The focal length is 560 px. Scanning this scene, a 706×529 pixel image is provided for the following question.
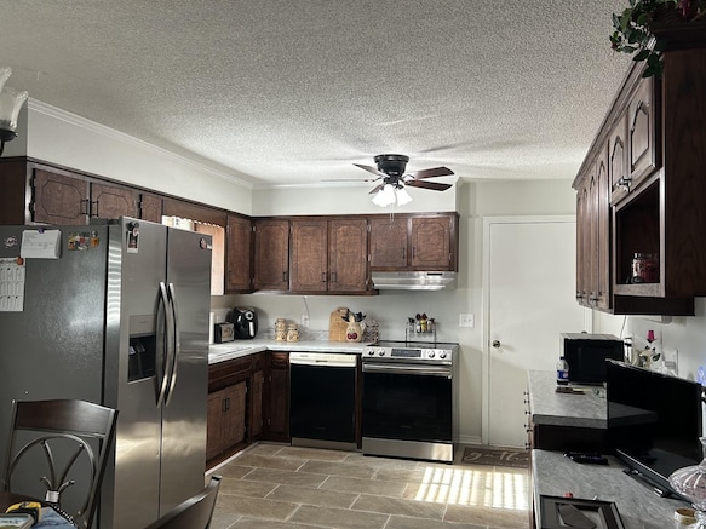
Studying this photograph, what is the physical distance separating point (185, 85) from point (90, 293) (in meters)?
1.20

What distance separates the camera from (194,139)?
155 inches

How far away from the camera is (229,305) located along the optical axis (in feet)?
19.5

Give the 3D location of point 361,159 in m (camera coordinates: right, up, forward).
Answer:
(0.07, 0.84, 4.45)

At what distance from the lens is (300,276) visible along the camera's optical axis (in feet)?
18.4

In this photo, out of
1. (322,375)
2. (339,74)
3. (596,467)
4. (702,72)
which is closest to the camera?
(702,72)

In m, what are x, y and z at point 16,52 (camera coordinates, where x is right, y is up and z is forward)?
(-1.51, 0.95, 2.53)

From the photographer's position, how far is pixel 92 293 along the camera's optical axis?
9.68 feet

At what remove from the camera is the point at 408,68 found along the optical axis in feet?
8.58

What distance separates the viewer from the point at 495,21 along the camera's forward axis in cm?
216

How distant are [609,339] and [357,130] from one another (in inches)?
85.5

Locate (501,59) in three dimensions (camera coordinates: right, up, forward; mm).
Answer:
(674, 925, 2528)

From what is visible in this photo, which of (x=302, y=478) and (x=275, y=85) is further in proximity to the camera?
(x=302, y=478)

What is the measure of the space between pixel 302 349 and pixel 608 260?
129 inches

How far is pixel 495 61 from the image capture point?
8.34 ft

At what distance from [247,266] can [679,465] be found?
4451 mm

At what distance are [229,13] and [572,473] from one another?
2222mm

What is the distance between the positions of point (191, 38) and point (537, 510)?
2.22m

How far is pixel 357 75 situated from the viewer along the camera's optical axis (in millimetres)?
2714

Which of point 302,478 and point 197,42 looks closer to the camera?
point 197,42

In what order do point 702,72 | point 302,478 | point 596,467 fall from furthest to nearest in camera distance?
point 302,478
point 596,467
point 702,72

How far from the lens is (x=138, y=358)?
3093mm
